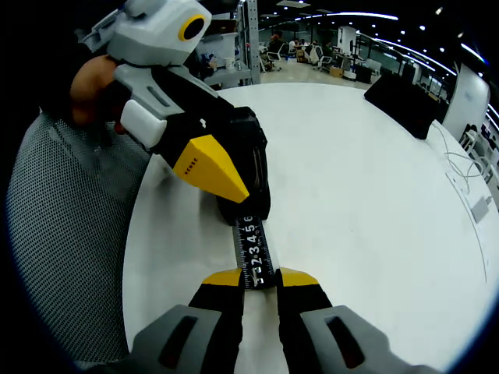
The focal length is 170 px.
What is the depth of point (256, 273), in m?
0.109
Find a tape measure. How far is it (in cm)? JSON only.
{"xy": [252, 248], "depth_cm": 12.0}
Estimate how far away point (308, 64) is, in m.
3.771
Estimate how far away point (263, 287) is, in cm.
10.6
